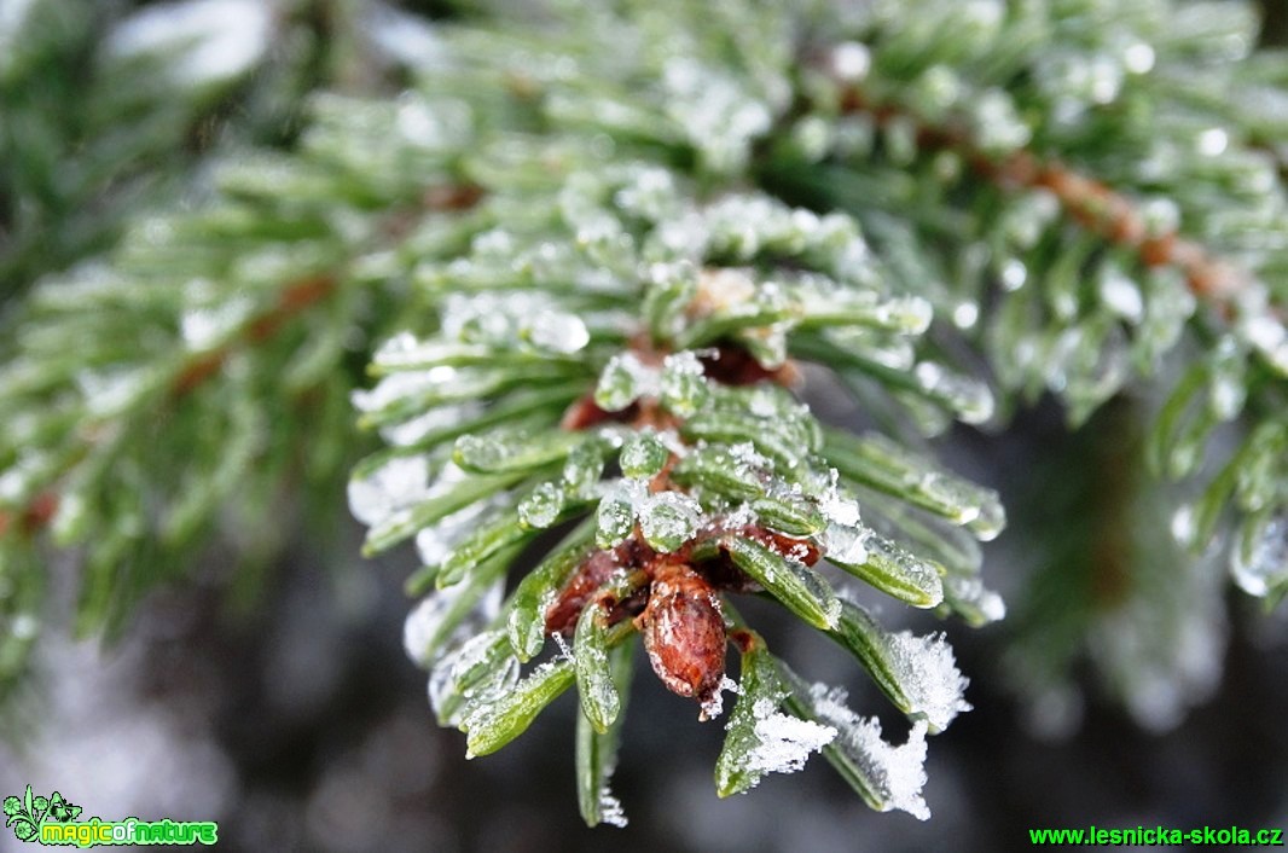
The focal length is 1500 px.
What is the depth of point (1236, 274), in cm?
9.7
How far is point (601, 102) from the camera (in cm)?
10.1
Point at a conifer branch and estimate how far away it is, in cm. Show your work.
Location: (1075, 199)
Edge pixels: (843, 88), (1281, 308)
Apparent span = √((1281 - 843)² + (308 - 88)²) = 490 px
Actual span ≈ 3.3 cm
Distance from the camera = focal length × actual span / apparent span = 1500 × 3.3 / 490 = 10.1 cm
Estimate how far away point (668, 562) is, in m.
0.070
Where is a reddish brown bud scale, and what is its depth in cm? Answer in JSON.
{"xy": [684, 632], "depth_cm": 6.6}
